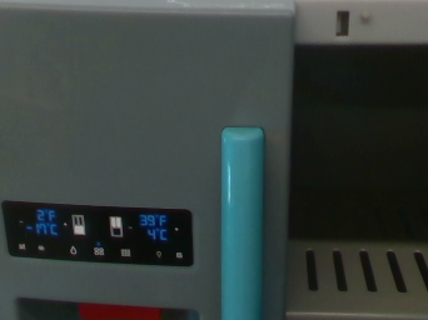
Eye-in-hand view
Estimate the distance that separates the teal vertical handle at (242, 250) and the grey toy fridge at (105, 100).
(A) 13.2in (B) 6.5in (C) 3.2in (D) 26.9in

C

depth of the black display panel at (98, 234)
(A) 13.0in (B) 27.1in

A

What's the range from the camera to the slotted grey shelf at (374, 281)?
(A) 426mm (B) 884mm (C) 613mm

A

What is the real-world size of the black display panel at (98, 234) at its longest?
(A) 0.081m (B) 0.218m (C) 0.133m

A

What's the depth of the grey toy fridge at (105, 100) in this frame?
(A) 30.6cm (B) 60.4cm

A

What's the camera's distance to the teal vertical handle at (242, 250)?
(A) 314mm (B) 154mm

A

